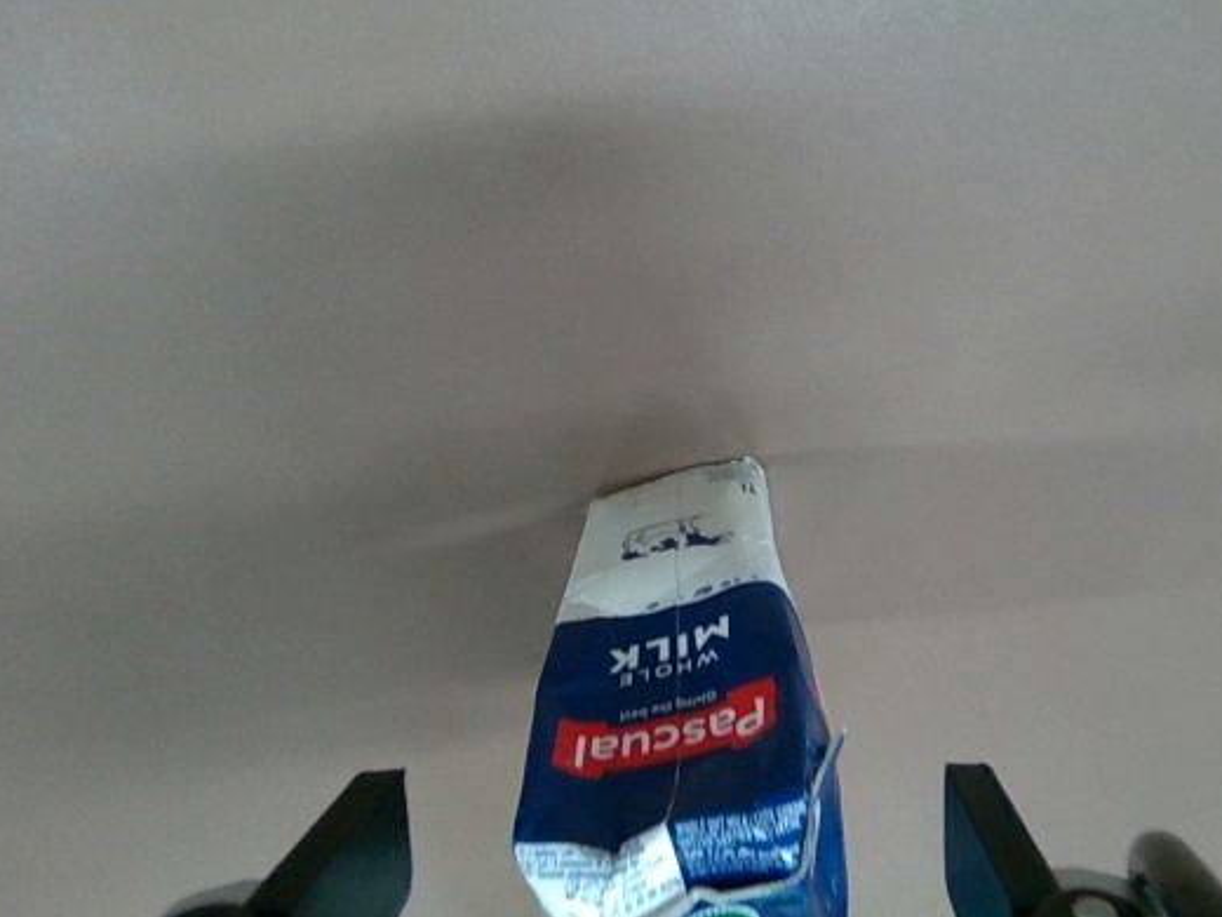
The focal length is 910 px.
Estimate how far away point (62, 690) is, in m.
0.41
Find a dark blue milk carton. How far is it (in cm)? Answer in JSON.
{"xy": [680, 845], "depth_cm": 19.3}
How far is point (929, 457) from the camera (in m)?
0.38
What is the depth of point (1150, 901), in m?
0.11
